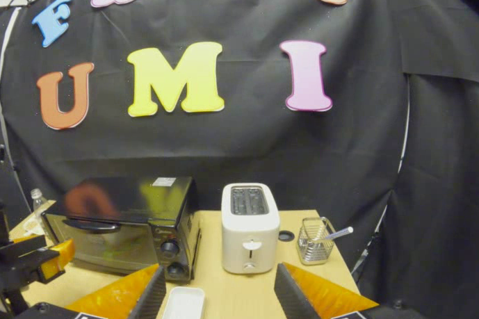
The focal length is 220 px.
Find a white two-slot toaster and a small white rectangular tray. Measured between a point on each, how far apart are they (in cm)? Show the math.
White two-slot toaster: pixel (249, 227), depth: about 42.2 cm
Small white rectangular tray: pixel (181, 317), depth: about 35.0 cm
Difference in the image plane: about 23.2 cm
Depth difference = 42.2 - 35.0 = 7.2 cm
Distance = sqrt(difference in the image plane^2 + depth difference^2) = sqrt(23.2^2 + 7.2^2) = 24.3 cm
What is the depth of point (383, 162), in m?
0.709
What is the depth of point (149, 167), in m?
0.849
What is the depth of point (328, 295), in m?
0.091
